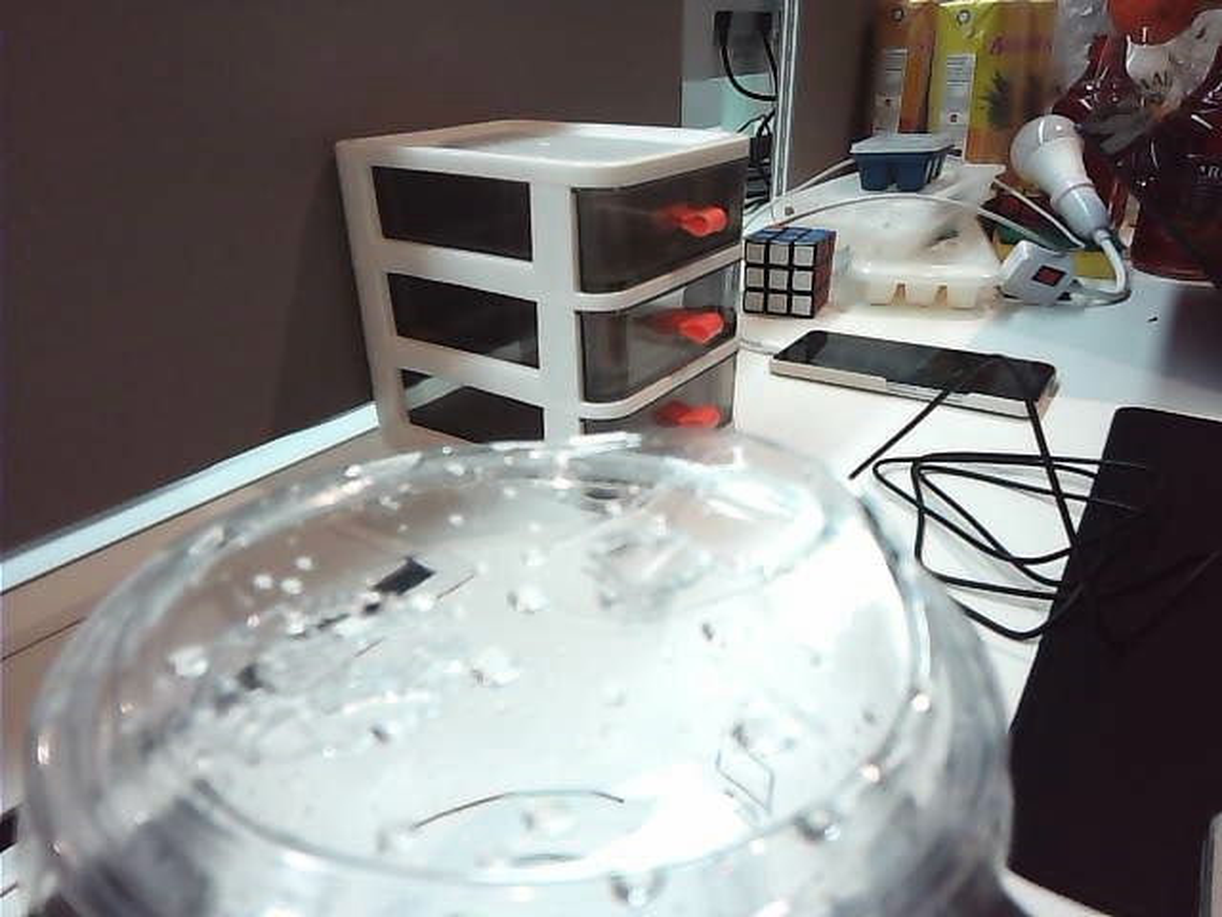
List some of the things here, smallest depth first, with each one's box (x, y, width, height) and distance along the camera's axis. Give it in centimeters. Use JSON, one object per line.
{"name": "black flat pad", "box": [1010, 409, 212, 508], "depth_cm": 27.1}
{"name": "white plastic drawer unit", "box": [336, 120, 411, 323], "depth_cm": 35.7}
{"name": "black cable", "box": [850, 355, 309, 285], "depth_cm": 42.8}
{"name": "black smartphone", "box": [769, 331, 287, 85], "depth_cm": 51.9}
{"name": "rubik's cube", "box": [743, 227, 93, 90], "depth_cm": 66.6}
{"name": "white light bulb", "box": [1010, 115, 99, 124], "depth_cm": 78.8}
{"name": "yellow juice carton", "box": [928, 0, 130, 164], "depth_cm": 80.0}
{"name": "dark red bottle", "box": [1050, 34, 90, 191], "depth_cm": 85.6}

